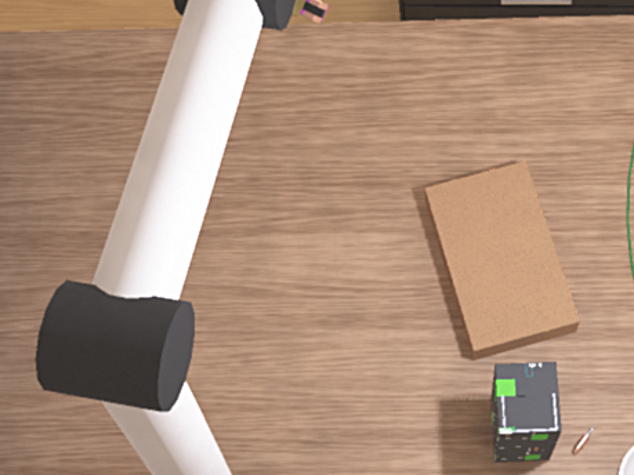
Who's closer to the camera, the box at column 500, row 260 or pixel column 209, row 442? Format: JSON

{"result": "pixel column 209, row 442"}

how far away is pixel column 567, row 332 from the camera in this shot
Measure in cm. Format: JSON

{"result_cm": 157}

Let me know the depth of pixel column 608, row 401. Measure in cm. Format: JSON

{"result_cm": 155}

